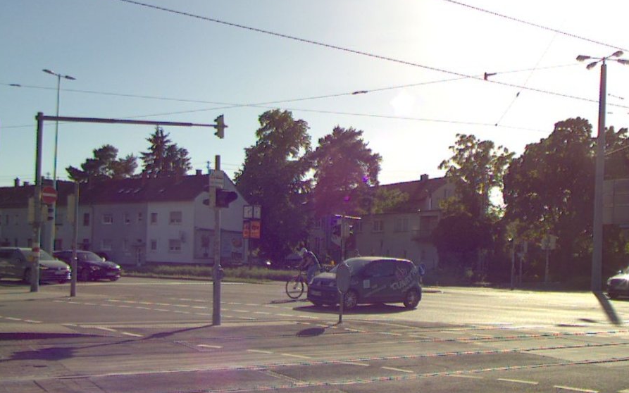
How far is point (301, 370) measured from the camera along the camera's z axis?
8923mm

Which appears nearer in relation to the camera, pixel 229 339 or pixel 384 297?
pixel 229 339

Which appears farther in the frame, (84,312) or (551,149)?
(551,149)

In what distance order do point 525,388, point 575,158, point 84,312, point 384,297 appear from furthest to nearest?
point 575,158 > point 384,297 > point 84,312 > point 525,388

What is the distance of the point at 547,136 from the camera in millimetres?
59449

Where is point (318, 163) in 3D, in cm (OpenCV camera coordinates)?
(50, -356, 7923)

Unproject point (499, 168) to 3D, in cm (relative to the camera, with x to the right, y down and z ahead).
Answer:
(1743, -249, 6620)

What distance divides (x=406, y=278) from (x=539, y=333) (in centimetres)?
683

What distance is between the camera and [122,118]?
1028 inches

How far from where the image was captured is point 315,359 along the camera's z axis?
9.93 meters

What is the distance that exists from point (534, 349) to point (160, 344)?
20.5 feet

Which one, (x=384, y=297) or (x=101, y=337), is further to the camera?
(x=384, y=297)

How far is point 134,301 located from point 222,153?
266 inches

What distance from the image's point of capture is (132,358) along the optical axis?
9.50 meters

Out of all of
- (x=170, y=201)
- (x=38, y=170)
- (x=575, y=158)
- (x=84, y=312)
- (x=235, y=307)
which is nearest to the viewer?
(x=84, y=312)

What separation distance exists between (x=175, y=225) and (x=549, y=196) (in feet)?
118

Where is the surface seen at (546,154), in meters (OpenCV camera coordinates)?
(19.24, -3.28, 58.08)

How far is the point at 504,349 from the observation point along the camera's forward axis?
1150 centimetres

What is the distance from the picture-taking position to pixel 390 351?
36.2 feet

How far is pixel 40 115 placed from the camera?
964 inches

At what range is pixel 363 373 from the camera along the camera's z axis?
8868 millimetres

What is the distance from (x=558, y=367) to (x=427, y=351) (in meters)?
2.21

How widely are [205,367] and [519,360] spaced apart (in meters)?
4.66
